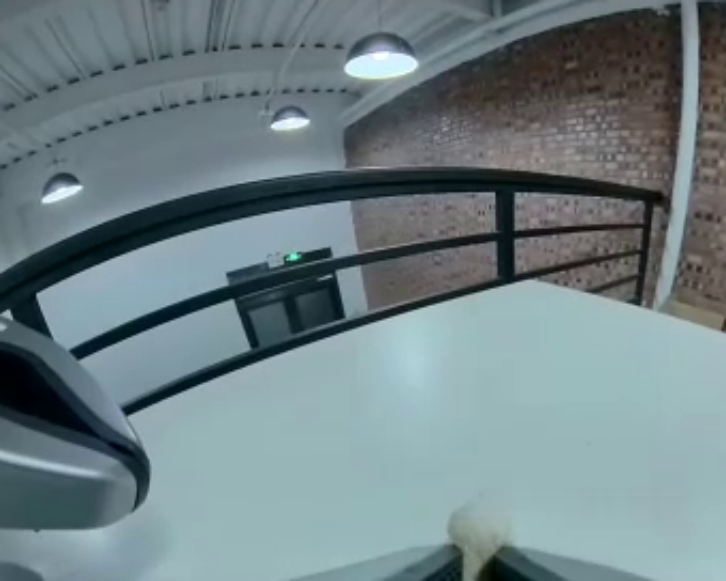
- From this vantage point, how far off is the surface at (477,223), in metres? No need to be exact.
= 3.48
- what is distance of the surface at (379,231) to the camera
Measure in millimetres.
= 5574
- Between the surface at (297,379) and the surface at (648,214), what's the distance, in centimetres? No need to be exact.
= 237
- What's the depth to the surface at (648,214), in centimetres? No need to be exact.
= 162
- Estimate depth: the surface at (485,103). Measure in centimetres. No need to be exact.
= 301
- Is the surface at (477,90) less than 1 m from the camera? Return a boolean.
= false
